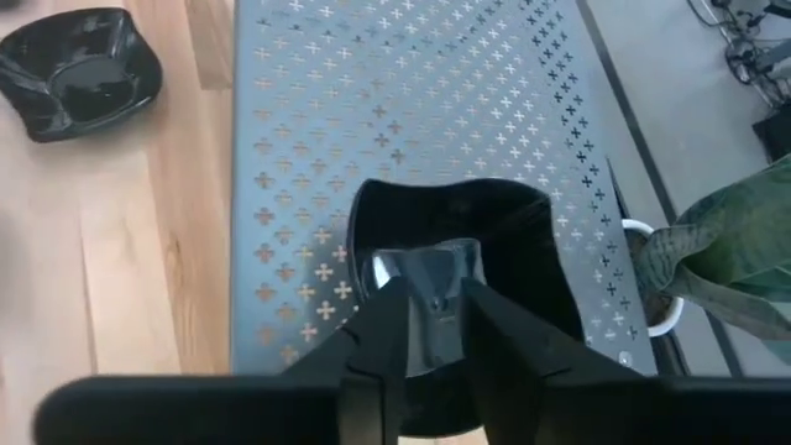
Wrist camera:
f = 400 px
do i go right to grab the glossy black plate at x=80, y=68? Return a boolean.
False
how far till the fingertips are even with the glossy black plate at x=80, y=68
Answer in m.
0.191 metres.
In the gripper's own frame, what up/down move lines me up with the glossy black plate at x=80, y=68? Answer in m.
Up by 0.059 metres.
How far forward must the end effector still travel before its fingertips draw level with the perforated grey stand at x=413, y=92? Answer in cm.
12.9 centimetres.
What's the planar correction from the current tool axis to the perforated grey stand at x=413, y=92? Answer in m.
Left by 0.001 metres and up by 0.046 metres.
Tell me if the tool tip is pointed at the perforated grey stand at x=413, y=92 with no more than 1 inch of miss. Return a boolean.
False
